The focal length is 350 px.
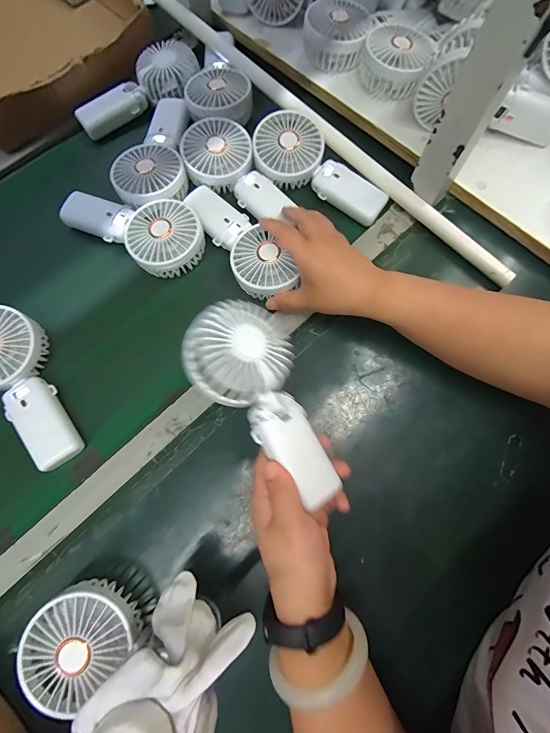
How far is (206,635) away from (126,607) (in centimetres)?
10.1

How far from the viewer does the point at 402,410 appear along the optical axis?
1.225 ft

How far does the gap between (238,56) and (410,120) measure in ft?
0.80

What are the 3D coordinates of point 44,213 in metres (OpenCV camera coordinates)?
(-0.320, -0.212, 0.484)

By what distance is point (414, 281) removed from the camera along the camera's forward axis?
0.35 m

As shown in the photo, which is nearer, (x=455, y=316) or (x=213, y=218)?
(x=455, y=316)

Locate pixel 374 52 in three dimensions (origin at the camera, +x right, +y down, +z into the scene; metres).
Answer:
(0.123, -0.387, 0.428)

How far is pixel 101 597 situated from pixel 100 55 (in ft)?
2.06

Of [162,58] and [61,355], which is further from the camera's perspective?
[162,58]

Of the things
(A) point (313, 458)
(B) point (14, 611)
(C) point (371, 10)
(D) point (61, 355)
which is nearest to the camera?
(A) point (313, 458)

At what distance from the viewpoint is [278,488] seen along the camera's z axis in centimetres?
27.0

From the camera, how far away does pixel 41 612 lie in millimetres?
280

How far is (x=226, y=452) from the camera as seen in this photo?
0.36m

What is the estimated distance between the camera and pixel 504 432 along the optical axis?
1.217 feet

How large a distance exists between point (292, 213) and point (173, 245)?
0.14 metres

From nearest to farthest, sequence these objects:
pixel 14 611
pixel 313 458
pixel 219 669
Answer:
pixel 219 669 < pixel 313 458 < pixel 14 611

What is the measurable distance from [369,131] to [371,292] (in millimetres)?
272

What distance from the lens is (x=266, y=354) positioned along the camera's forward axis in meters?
0.29

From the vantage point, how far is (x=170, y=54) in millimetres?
468

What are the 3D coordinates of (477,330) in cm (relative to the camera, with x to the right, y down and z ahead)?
(18.6, -3.3, 31.9)

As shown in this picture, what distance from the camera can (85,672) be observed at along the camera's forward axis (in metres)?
0.27

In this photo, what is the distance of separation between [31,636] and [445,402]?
430 mm
